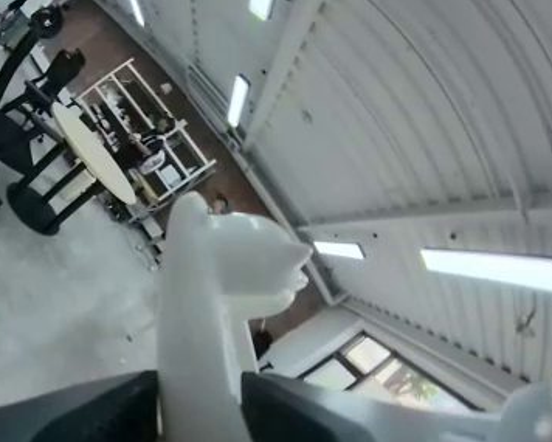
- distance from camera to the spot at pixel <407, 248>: 266.7cm
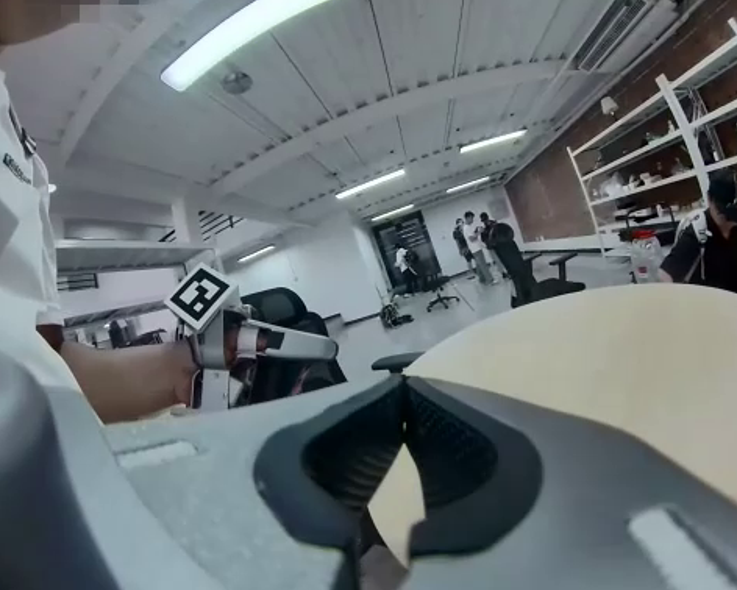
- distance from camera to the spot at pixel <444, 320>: 344.5cm
